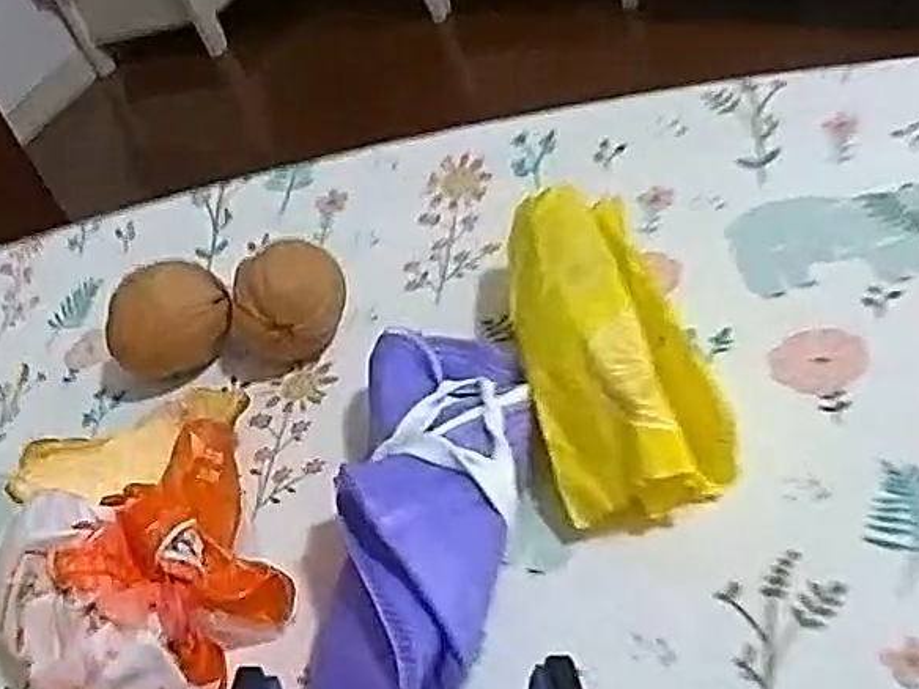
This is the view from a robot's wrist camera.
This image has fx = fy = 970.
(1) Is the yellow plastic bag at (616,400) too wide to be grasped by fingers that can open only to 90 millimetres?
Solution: No.
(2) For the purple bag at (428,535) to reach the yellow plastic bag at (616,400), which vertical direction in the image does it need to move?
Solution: Up.
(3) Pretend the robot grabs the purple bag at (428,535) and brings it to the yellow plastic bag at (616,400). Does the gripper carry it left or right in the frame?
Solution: Right.
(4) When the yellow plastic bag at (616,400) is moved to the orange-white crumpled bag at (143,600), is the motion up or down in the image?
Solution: Down.
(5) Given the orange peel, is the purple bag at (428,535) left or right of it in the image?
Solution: Right.
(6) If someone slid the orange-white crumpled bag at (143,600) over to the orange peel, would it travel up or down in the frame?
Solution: Up.
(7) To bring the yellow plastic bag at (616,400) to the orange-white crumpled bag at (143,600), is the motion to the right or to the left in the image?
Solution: Left.
